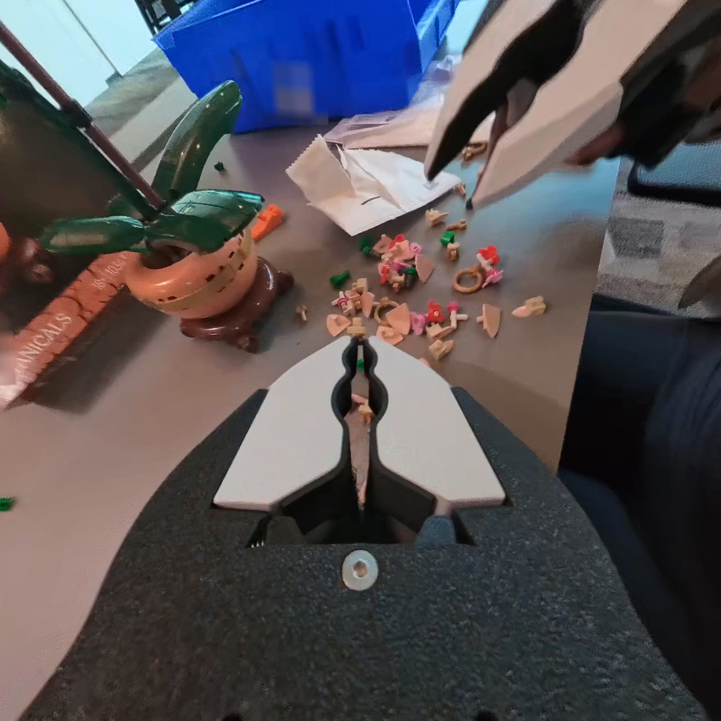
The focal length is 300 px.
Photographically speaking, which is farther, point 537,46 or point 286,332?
point 286,332

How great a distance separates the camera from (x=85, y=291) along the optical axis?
0.230 m

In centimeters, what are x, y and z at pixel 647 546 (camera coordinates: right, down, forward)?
(20.3, 13.1, 21.3)

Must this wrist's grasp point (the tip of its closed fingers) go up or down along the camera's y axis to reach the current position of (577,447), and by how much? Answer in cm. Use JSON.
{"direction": "down", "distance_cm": 8.5}

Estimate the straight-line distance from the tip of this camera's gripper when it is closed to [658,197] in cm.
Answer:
34.2

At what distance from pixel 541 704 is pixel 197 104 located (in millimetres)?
266

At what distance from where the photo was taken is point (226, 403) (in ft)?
0.682

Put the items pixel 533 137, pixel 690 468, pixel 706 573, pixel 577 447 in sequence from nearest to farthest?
1. pixel 533 137
2. pixel 706 573
3. pixel 690 468
4. pixel 577 447

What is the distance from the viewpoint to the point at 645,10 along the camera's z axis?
0.339ft

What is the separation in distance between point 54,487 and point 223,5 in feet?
1.880

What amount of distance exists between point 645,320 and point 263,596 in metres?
0.372

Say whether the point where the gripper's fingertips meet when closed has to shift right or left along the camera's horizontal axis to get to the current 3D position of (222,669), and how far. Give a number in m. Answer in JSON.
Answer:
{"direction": "left", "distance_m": 0.018}

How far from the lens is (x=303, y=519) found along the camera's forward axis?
6.9cm

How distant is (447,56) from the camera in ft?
1.176

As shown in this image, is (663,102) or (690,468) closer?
(663,102)

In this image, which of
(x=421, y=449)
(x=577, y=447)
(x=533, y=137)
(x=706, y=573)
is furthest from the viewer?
(x=577, y=447)

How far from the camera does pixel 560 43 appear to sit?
133mm

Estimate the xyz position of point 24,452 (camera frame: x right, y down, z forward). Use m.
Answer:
(-0.259, 0.071, 0.233)

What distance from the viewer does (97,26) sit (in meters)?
3.306

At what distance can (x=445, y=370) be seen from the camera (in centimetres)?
18.0

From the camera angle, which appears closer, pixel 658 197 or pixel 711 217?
pixel 658 197

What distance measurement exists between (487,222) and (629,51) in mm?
121

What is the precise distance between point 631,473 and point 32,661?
1.317 feet

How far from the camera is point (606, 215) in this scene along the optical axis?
0.201 m

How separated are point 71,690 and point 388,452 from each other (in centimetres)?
6.1

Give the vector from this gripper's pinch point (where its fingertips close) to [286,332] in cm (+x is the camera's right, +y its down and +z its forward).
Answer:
(-5.5, -1.2, 8.0)

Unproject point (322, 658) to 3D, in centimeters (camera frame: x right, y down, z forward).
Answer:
(-0.5, 4.0, 4.1)
